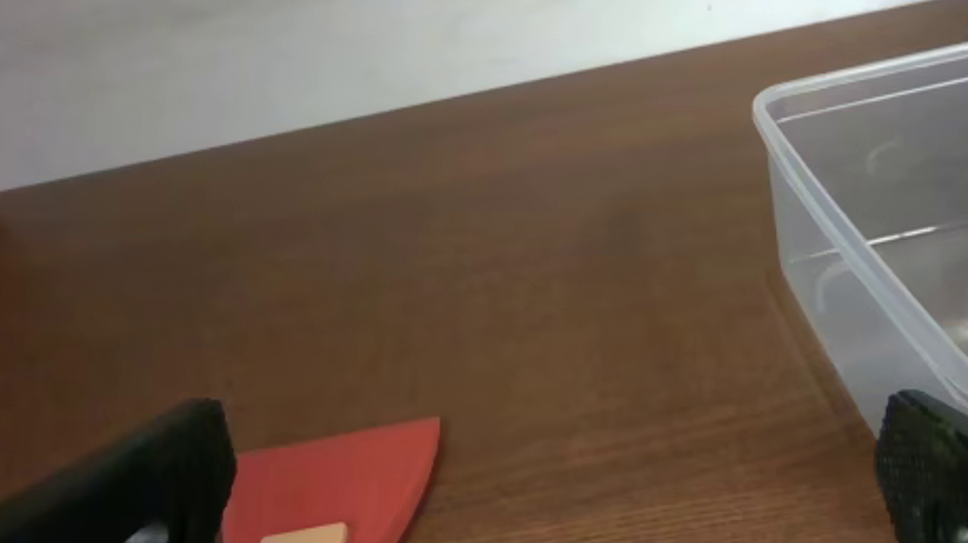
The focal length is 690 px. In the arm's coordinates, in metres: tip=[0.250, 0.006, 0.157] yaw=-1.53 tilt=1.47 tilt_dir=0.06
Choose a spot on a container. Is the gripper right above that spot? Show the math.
Container: pixel (874, 333)
Spot straight below the gripper: below the image
Gap right in the image ≈ 0.091 m
Gap up in the image ≈ 0.111 m
Image right, in the arm's axes = (cos(yaw), sin(yaw)) = (cos(-1.53), sin(-1.53)) = (0.041, -0.999)
Image up, in the arm's axes = (-sin(yaw), cos(yaw)) = (0.999, 0.041)
Move = gap right × image right + gap up × image up = 0.091 × (0.041, -0.999) + 0.111 × (0.999, 0.041) = (0.115, -0.086) m
New position = tip + move = (0.250, 0.006) + (0.115, -0.086) = (0.365, -0.080) m
Length of the move = √(0.115² + (-0.086)²) = 0.144 m
Lined up (within 0.02 m)? 0.144 ≥ 0.02, so no
